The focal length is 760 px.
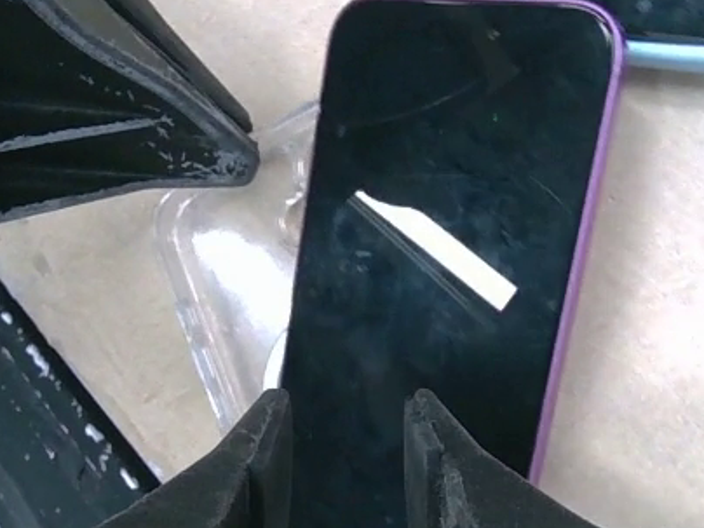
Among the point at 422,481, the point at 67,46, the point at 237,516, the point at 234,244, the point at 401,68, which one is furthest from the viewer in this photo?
the point at 234,244

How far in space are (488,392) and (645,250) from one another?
0.164ft

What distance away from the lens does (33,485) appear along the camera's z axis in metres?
0.258

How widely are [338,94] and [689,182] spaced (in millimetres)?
84

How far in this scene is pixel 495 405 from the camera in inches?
6.68

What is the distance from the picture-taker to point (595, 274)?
18.1cm

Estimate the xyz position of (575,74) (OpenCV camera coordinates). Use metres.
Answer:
(0.047, -0.039, 0.160)

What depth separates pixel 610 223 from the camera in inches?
7.11

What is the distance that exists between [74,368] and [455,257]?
0.150 meters

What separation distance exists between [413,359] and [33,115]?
101 mm

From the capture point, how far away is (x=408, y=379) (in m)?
0.180

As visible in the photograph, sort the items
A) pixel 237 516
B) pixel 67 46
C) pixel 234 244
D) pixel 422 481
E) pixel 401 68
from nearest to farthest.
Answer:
pixel 237 516, pixel 422 481, pixel 67 46, pixel 401 68, pixel 234 244

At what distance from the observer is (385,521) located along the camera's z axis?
0.184m

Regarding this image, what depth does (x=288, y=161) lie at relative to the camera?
8.76 inches

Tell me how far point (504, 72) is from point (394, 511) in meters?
0.106

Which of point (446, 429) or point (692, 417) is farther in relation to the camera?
point (692, 417)

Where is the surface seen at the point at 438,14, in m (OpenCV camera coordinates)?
(0.020, -0.056, 0.175)

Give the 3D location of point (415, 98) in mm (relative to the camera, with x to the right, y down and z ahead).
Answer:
(15, -38, 178)

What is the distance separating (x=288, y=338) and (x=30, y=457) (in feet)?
0.412

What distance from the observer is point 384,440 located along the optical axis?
7.24 inches

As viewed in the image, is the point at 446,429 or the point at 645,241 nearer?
the point at 446,429

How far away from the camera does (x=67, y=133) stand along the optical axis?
6.81 inches
